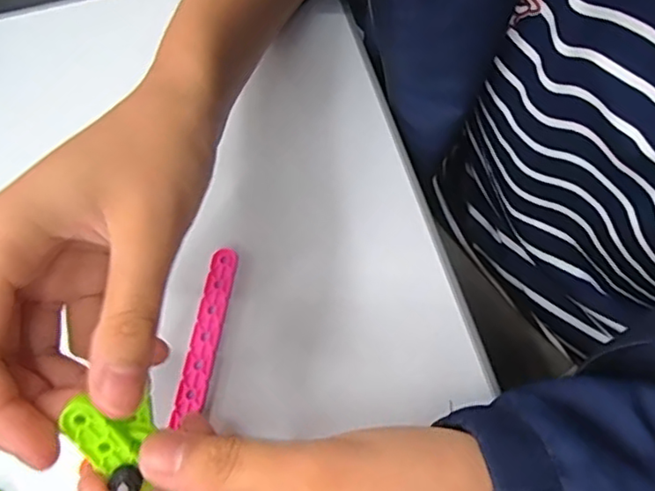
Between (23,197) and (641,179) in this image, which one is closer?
(23,197)

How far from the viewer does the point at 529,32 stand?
234mm

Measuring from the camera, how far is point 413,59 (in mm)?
258

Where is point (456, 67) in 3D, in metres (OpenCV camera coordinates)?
(0.057, -0.079, 0.251)

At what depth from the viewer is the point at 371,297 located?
0.303m

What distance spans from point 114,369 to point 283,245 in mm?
124

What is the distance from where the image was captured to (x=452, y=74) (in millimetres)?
256

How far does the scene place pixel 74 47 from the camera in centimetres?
38.8

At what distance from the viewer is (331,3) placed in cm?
37.0

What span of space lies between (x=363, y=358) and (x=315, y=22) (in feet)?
0.690

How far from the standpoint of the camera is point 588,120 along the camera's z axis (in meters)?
0.241

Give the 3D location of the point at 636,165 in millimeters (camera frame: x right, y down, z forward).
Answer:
(126, -33, 235)

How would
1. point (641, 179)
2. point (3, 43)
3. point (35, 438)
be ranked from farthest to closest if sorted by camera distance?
point (3, 43), point (641, 179), point (35, 438)

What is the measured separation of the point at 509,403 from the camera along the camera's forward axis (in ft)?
0.794

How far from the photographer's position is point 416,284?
305mm

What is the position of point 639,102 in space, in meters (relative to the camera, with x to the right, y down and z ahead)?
(0.119, -0.054, 0.215)

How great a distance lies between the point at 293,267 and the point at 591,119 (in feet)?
0.522

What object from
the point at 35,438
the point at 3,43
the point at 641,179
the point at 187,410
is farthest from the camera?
the point at 3,43

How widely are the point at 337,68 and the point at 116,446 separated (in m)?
0.237

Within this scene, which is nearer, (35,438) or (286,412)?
(35,438)

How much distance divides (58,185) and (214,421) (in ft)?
0.429

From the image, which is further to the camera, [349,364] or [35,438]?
[349,364]

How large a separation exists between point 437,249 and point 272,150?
4.18 inches
